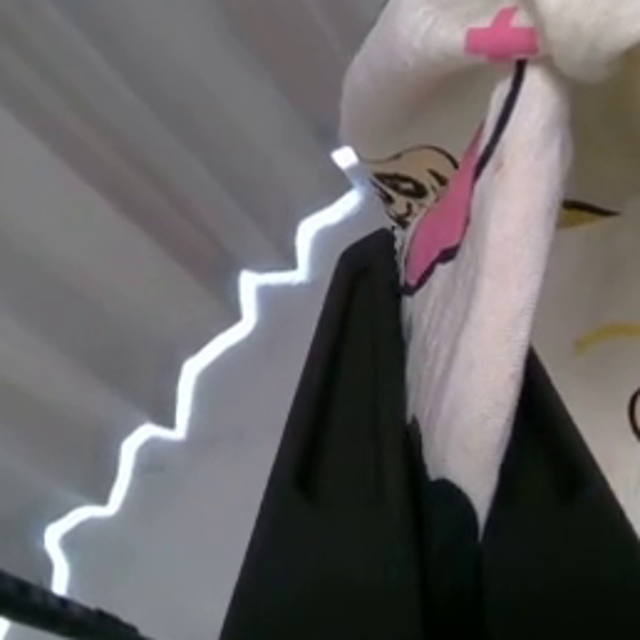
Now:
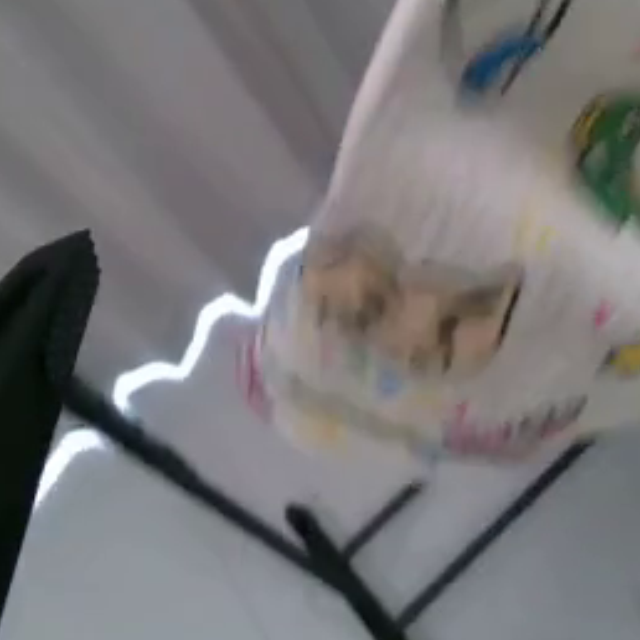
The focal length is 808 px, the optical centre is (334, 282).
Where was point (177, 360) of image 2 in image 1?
[104, 497]
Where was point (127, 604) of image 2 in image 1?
out of view
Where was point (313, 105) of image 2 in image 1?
[197, 220]
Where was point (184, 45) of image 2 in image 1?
[57, 189]
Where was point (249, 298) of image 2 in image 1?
[167, 419]
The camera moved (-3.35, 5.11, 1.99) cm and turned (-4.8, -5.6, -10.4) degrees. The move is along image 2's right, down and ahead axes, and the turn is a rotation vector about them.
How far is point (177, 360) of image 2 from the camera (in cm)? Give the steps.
Same point in image 1: (104, 497)
Lens distortion: small
Without the rotation = (104, 497) rotated by (4.8, 5.6, 10.4) degrees = (163, 386)
Shift in y = 386 − 360 = 26 px
Pixels from centre = 386 − 282 = 104 px
Depth = (focal length × move down − pixels from centre × move ahead) ÷ shift = (808 × 5.11 − 104 × 1.99) ÷ 26 = (4128.88 − 206.96) ÷ 26 = 3921.92 ÷ 26 = 150.8 cm
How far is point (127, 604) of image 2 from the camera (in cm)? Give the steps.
Same point in image 1: out of view, so can't triangulate
Estimated depth ≈ 124.5 cm
